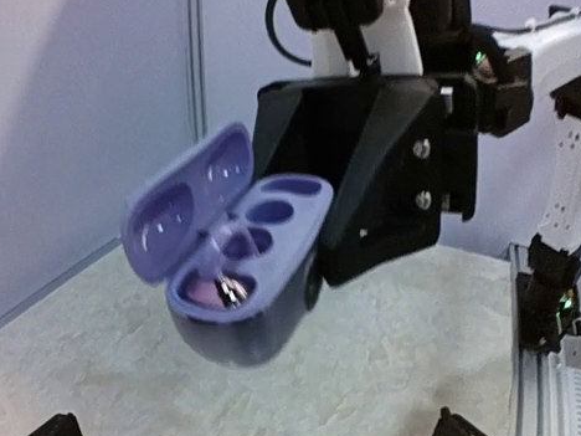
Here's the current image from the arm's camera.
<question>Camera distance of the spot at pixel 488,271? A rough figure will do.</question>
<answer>72cm.</answer>
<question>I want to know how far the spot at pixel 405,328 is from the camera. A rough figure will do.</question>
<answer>59cm.</answer>
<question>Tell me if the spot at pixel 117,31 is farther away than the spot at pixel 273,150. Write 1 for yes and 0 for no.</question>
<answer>1</answer>
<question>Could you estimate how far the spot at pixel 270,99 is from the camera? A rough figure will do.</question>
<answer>17cm.</answer>
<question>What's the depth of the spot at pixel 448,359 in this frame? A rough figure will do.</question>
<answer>53cm.</answer>
